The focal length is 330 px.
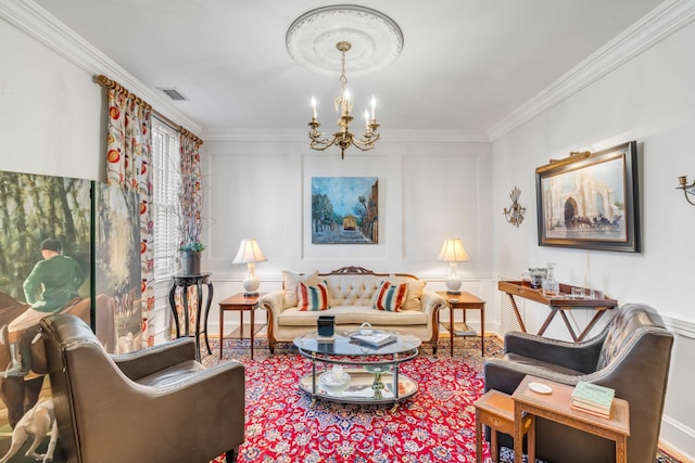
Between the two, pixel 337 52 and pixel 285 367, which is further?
pixel 285 367

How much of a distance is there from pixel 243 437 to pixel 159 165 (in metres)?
3.29

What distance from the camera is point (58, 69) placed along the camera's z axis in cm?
251

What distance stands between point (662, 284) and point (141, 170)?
452 cm

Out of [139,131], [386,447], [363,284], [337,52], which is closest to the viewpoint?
[386,447]

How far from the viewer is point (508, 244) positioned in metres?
4.54

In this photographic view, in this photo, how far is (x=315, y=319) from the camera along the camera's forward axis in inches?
155

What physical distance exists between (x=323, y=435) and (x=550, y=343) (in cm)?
184

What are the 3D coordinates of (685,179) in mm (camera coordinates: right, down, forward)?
(2175, -335, 2152)

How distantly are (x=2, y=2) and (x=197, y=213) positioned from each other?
9.04 feet

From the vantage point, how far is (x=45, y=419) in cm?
194

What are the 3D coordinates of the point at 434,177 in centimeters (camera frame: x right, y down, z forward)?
(129, -80, 495)

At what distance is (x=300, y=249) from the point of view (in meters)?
4.91

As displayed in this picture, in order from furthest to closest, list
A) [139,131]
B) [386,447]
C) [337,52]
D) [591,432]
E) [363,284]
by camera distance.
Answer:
[363,284] > [139,131] > [337,52] > [386,447] > [591,432]

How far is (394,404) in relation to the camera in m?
2.70

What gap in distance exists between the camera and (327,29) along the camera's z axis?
7.75ft

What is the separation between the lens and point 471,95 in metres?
3.65

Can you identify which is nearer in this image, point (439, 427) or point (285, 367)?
point (439, 427)

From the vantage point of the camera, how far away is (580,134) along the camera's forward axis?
317 cm

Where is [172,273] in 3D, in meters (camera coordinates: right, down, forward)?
(-2.18, 0.53, 4.16)

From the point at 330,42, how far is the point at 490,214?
3532mm

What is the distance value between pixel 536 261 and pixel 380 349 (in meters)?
2.28
